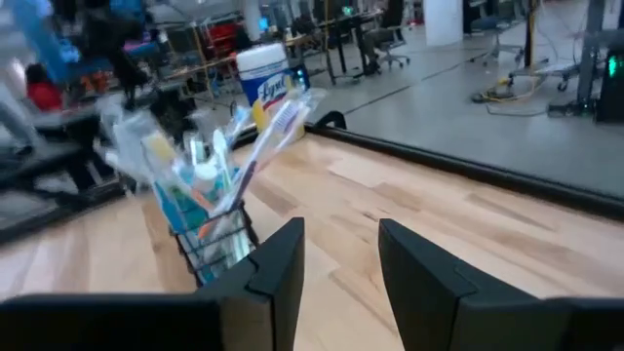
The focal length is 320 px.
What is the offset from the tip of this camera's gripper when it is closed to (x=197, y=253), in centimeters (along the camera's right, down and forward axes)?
(-12.0, 5.3, 19.0)

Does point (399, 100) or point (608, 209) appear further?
point (399, 100)

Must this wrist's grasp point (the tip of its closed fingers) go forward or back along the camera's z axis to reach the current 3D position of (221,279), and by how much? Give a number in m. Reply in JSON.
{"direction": "back", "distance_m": 0.044}

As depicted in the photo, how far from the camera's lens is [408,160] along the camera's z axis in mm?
529

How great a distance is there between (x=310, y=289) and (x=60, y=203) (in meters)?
0.593

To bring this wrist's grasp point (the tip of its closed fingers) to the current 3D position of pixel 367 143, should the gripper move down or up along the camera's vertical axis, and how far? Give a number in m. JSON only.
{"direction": "up", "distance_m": 0.083}

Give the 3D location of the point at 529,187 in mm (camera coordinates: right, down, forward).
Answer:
(263, 12, 379)

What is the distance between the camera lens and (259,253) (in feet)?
0.255

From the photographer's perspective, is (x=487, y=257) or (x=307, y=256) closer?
(x=487, y=257)

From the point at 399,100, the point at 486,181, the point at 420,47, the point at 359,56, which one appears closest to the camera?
the point at 486,181

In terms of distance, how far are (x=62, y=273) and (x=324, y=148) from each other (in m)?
0.488

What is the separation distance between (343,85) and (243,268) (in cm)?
552.2

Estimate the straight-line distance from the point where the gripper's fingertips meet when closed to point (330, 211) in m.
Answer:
0.343

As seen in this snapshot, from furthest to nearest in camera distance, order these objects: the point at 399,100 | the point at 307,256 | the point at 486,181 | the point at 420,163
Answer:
the point at 399,100
the point at 420,163
the point at 486,181
the point at 307,256

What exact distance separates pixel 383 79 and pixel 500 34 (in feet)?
5.935

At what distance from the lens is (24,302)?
0.116ft

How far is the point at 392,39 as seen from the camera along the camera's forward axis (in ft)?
17.331

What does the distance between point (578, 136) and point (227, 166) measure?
273.4cm

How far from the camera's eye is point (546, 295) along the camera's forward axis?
0.259m

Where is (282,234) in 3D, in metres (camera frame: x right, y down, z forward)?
(-0.009, 0.016, 0.090)

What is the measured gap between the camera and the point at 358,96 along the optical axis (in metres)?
4.588

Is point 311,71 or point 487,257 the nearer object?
point 487,257

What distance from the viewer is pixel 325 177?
545mm

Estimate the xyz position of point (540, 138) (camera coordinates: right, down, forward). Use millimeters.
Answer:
(1673, -282, 2292)

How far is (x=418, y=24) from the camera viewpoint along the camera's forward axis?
5850 millimetres

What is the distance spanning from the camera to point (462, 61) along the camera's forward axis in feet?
15.983

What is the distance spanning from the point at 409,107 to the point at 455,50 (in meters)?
2.735
